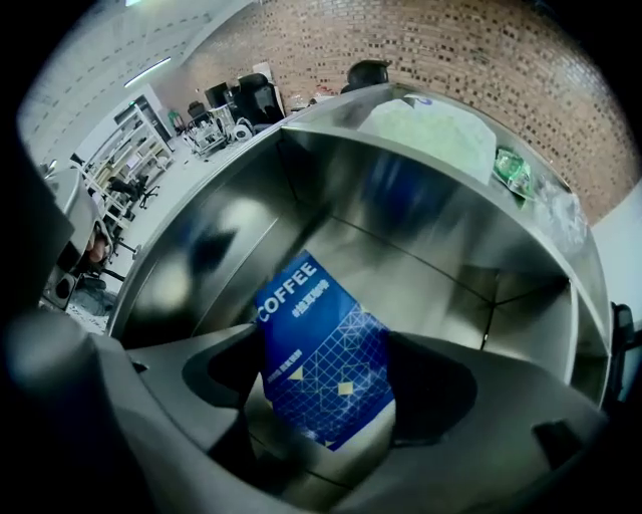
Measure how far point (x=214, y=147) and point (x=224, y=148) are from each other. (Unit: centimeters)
22.2cm or so.
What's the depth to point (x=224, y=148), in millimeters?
Estimated at 2541mm.
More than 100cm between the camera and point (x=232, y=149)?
Yep
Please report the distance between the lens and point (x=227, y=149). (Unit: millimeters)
2494mm or so.
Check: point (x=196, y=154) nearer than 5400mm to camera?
Yep
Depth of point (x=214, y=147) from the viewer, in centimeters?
240.8cm.
